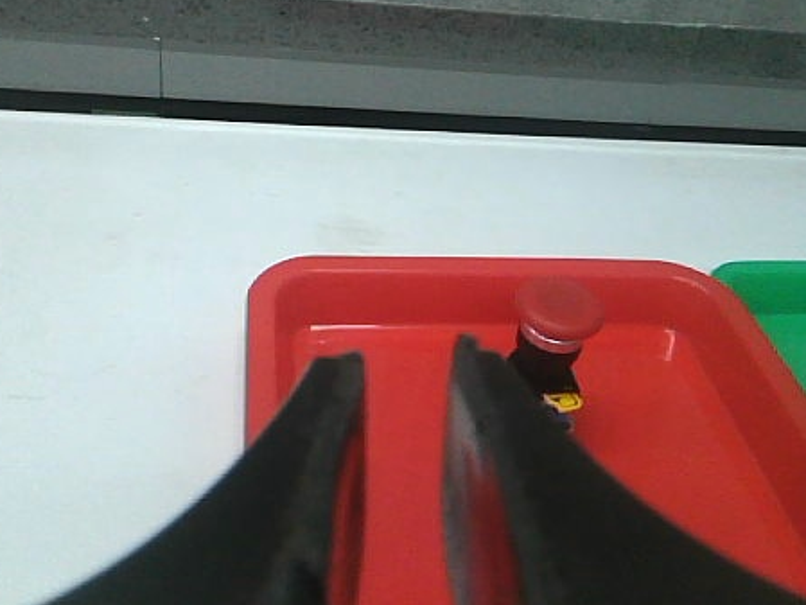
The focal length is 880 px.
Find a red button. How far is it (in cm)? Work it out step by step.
Pixel: (560, 313)
Opposite edges: (528, 282), (581, 340)
Apparent span = √((581 - 528)² + (340 - 282)²) = 79 px
True span ≈ 3.6 cm
Distance = focal length × true span / apparent span = 880 × 3.6 / 79 = 40.1 cm
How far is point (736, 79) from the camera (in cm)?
66.3
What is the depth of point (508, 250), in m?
0.548
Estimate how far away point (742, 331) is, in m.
0.457
